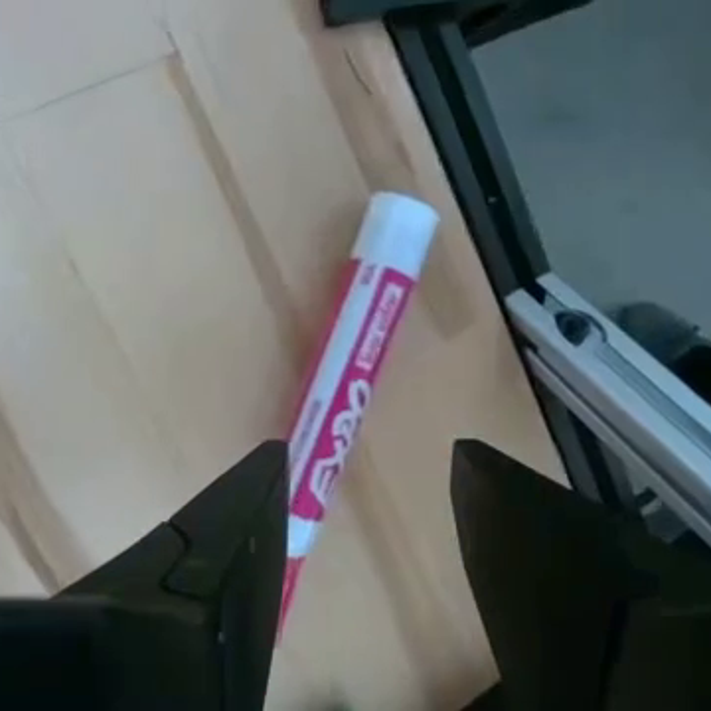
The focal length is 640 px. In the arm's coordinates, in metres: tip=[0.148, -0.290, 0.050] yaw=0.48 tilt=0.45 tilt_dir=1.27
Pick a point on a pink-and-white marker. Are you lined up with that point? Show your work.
Pink-and-white marker: pixel (348, 403)
Where the gripper would land: (299, 436)
Offset right in the image: about 0.012 m
Offset up in the image: about 0.007 m
Image right, in the arm's axes = (cos(yaw), sin(yaw)) = (cos(0.48), sin(0.48)) = (0.887, 0.462)
Image up, in the arm's axes = (-sin(yaw), cos(yaw)) = (-0.462, 0.887)
Move = offset right * image right + offset up * image up = 0.012 * (0.887, 0.462) + 0.007 * (-0.462, 0.887) = (0.007, 0.012) m
New position = tip + move = (0.148, -0.290) + (0.007, 0.012) = (0.155, -0.278) m
Length of the move = sqrt(0.007^2 + 0.012^2) = 0.014 m
Lined up (within 0.02 m)? 0.014 < 0.02, so yes
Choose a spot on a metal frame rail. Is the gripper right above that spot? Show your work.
Metal frame rail: pixel (670, 445)
Where the gripper would land: (299, 436)
Offset right in the image: about 0.089 m
Offset up in the image: about -0.004 m
Image right, in the arm's axes = (cos(yaw), sin(yaw)) = (cos(0.48), sin(0.48)) = (0.887, 0.462)
Image up, in the arm's axes = (-sin(yaw), cos(yaw)) = (-0.462, 0.887)
Move = offset right * image right + offset up * image up = 0.089 * (0.887, 0.462) + (-0.004) * (-0.462, 0.887) = (0.081, 0.038) m
New position = tip + move = (0.148, -0.290) + (0.081, 0.038) = (0.229, -0.252) m
Length of the move = sqrt(0.081^2 + 0.038^2) = 0.089 m
Lined up (within 0.02 m)? 0.089 >= 0.02, so no
